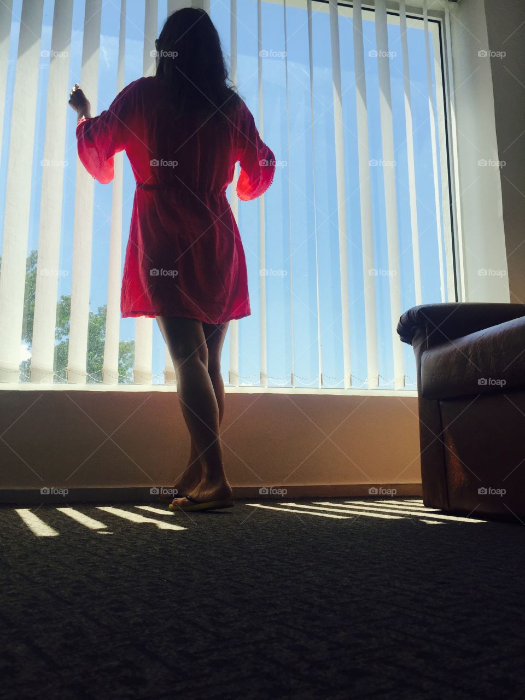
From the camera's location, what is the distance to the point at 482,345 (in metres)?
1.39

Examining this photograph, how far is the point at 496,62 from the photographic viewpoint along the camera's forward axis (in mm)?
2625

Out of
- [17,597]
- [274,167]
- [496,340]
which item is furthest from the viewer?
[274,167]

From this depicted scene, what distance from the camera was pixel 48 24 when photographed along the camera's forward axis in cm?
217

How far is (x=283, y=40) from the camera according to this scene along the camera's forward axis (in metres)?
2.39

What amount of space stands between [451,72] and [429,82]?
274mm

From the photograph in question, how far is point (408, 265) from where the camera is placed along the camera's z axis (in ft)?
7.95

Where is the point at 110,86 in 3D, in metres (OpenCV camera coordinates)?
(-0.58, -1.00, 2.19)

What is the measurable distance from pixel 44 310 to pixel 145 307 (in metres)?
0.59

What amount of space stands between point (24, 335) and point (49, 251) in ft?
1.01

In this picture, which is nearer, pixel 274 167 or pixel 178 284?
pixel 178 284

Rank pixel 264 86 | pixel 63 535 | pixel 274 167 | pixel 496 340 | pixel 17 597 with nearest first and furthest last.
pixel 17 597
pixel 63 535
pixel 496 340
pixel 274 167
pixel 264 86

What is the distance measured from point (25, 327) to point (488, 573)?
67.5 inches

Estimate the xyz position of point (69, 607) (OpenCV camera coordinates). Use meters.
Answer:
(-0.20, 0.27, 0.59)

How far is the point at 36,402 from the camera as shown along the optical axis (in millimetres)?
1926

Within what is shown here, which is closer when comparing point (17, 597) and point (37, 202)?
point (17, 597)

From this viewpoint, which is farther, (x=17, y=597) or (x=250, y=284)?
(x=250, y=284)

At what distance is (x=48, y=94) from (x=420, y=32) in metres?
1.72

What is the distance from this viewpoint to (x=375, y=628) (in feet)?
1.74

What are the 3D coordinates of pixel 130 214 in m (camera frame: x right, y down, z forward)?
(-0.49, -0.50, 2.13)

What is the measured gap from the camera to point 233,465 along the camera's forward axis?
6.73 feet

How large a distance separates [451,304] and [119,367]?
115 centimetres

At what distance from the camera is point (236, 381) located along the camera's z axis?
213 cm
